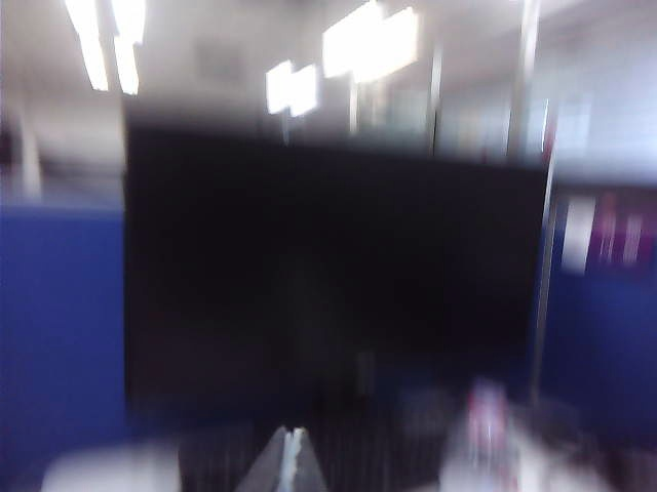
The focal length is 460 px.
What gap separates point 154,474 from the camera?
0.627 metres

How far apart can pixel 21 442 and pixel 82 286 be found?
0.221 m

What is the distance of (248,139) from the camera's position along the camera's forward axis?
52.6cm

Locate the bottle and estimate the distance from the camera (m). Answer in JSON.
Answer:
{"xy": [485, 432], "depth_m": 0.730}

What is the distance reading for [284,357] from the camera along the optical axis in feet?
1.949

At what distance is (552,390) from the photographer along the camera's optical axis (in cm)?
97.3

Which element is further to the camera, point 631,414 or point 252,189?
point 631,414

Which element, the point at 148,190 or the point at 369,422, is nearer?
the point at 148,190

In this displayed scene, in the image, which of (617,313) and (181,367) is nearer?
(181,367)

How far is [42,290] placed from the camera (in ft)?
1.930

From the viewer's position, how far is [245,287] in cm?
55.4

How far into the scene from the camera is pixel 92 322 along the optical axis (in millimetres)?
617

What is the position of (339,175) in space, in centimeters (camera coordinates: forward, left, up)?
(58.1, -0.3, 9.0)

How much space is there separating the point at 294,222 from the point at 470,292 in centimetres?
30.6

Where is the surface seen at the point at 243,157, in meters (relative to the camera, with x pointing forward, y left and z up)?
(0.527, 0.106, 0.102)

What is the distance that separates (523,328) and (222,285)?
1.642ft

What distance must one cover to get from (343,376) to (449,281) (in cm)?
20.6

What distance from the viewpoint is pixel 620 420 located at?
2.813 ft
